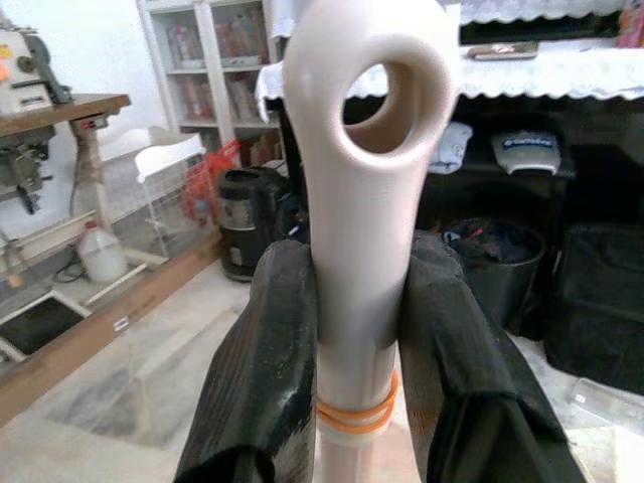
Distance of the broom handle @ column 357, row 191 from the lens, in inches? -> 2.7 in
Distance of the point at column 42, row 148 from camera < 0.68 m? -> nope
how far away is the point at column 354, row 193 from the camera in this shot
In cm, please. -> 6.8 cm
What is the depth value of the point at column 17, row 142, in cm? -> 112.7 cm
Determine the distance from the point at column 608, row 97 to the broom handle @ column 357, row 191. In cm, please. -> 119.0 cm
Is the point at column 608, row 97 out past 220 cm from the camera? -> nope
